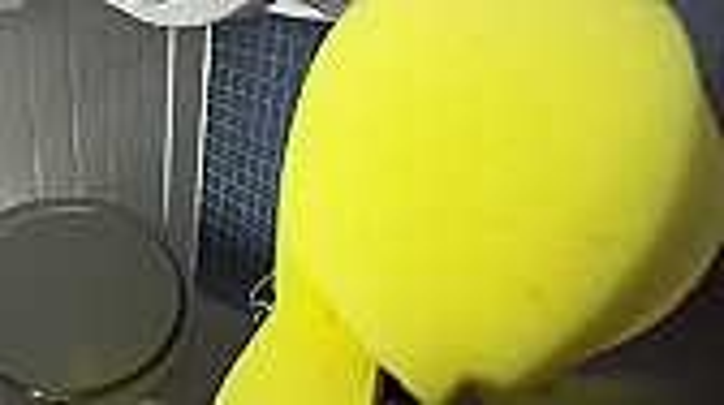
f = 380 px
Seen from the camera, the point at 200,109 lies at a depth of 113.8 cm.
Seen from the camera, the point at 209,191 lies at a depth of 121.1 cm.
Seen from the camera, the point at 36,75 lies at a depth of 79.6 cm.
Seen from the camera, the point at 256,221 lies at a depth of 109.7 cm.
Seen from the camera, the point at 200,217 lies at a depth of 126.4 cm.
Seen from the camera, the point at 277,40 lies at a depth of 92.4 cm.
